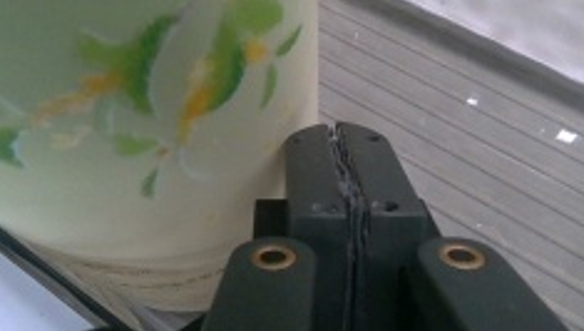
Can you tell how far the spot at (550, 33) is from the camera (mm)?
183mm

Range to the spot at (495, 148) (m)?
0.183m

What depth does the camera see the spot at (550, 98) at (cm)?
19.0cm

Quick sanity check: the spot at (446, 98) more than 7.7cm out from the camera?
Yep

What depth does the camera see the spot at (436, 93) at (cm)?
19.2cm

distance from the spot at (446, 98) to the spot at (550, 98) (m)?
0.036m

